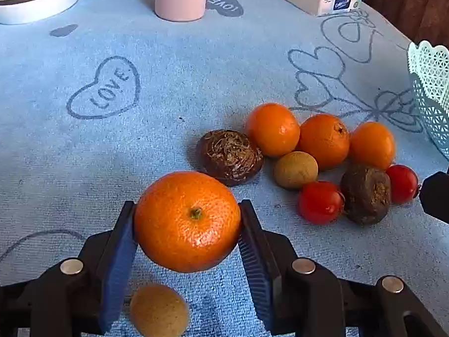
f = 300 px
In this photo, which edge of the small brown fruit seen at (295, 169) faces toward the orange seen at (186, 222): right or left?
=> left
To shift a digital zoom from framing the small brown fruit seen at (295, 169) to framing the orange seen at (186, 222), which horizontal direction must the view pan in the image, right or left?
=> left
